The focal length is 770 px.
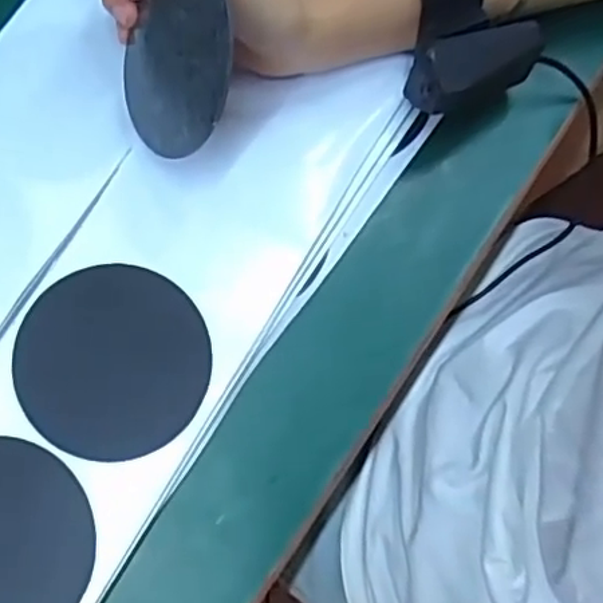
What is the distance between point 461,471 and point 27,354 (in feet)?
0.815

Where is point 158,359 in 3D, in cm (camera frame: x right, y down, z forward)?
(-7.0, 2.8, 36.9)

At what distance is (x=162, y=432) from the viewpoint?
14.02 inches

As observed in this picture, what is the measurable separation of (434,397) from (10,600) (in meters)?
0.267

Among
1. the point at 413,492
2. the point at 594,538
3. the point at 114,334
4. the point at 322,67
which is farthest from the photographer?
the point at 413,492

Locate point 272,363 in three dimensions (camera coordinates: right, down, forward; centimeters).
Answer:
(-1.6, 3.0, 38.9)

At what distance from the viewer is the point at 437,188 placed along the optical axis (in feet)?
1.405

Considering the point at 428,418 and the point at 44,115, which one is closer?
the point at 44,115

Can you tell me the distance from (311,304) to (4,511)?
179 mm

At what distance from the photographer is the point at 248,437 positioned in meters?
0.383

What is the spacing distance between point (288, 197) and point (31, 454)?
7.33 inches

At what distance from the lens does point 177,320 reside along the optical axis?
14.77 inches

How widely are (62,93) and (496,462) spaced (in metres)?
0.306

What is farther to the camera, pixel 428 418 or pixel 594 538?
pixel 428 418

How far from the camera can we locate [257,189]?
1.333 ft

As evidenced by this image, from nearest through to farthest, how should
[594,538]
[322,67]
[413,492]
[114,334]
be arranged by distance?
[594,538] < [114,334] < [322,67] < [413,492]

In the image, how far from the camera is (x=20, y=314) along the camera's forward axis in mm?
363

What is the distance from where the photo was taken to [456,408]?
470 millimetres

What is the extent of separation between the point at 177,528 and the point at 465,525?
0.168 m

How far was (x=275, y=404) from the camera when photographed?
387 mm

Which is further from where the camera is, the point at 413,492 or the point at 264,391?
the point at 413,492

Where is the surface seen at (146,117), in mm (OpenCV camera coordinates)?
(-76, -90, 364)

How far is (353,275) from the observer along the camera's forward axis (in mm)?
405
